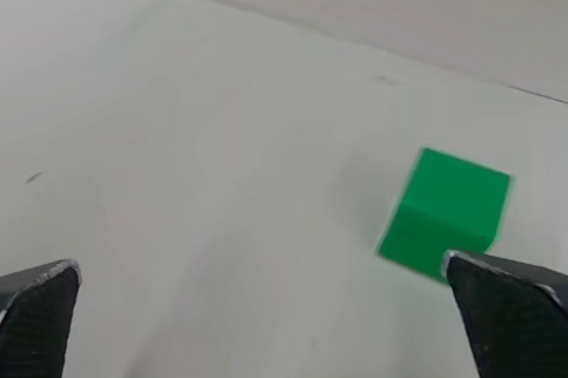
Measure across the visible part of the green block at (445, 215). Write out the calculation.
Physical size ≈ 2.7 cm
Edge pixels: (400, 196), (494, 237)
Size in pixels = sqrt((494 - 400)^2 + (237 - 196)^2) = 103 px
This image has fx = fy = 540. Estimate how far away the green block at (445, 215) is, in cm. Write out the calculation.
Distance = focal length * physical size / size in pixels = 540 * 2.7 / 103 = 14.2 cm
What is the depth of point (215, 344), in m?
0.150
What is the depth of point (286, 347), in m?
0.149
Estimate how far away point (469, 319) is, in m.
0.095
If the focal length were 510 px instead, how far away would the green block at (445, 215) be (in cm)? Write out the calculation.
Distance = focal length * physical size / size in pixels = 510 * 2.7 / 103 = 13.4 cm
